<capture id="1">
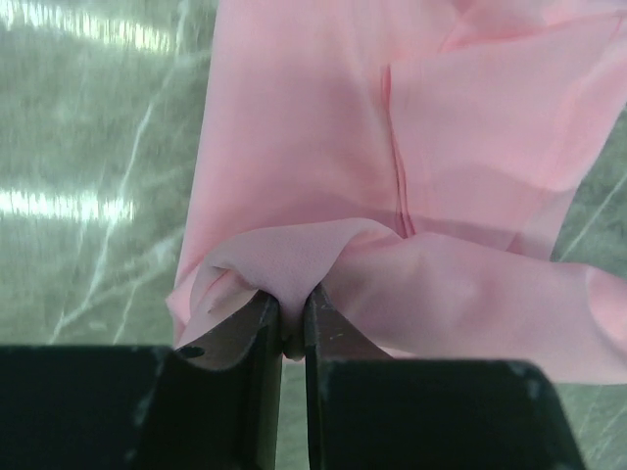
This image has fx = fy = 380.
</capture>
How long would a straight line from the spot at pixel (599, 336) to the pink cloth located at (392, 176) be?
Estimated: 4.9 in.
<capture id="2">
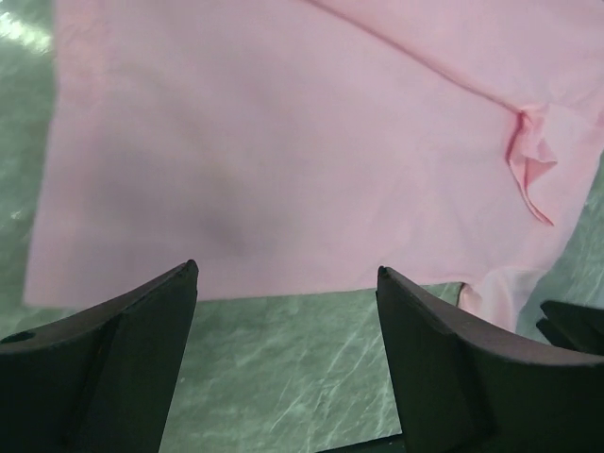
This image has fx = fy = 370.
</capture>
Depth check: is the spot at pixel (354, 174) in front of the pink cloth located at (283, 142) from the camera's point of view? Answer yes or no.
no
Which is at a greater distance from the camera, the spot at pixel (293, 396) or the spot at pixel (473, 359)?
That's the spot at pixel (293, 396).
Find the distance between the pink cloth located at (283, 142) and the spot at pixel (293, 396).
It comes to 7.9 in.
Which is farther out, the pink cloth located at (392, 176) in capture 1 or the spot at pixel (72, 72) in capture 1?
That would be the pink cloth located at (392, 176) in capture 1.
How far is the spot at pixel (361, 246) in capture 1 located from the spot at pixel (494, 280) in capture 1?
Somewhere around 2.7 in.
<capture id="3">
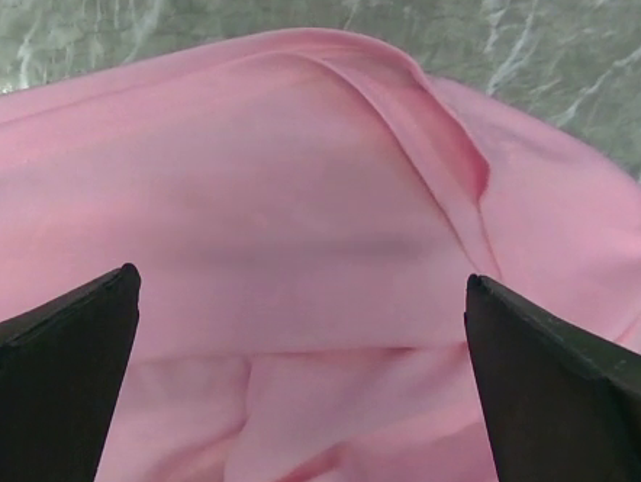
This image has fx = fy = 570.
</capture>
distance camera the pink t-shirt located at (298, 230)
It's 9.8 in away.
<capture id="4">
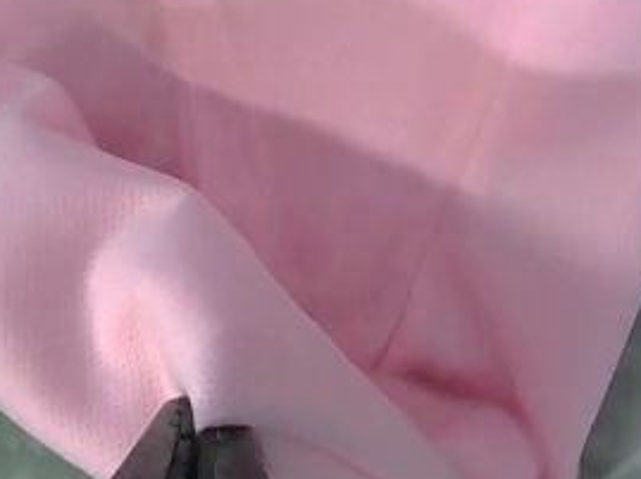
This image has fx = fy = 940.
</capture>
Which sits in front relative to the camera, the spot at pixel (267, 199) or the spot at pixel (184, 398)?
The spot at pixel (184, 398) is nearer.
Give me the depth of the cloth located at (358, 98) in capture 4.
The depth is 9.1 in.
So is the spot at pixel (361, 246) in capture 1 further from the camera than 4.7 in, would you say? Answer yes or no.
yes
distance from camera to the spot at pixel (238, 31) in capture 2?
Close to 7.8 in.
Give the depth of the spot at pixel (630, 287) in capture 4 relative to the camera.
Depth: 8.0 in.
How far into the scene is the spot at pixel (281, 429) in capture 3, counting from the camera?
Somewhere near 9.4 in.
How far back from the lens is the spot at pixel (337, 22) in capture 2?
Depth: 9.0 in.
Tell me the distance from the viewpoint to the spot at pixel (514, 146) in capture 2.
Around 14.7 in.
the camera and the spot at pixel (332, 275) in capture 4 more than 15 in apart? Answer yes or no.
no
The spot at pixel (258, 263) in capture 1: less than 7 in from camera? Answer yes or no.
yes
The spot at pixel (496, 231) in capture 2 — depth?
Roughly 15.7 in.
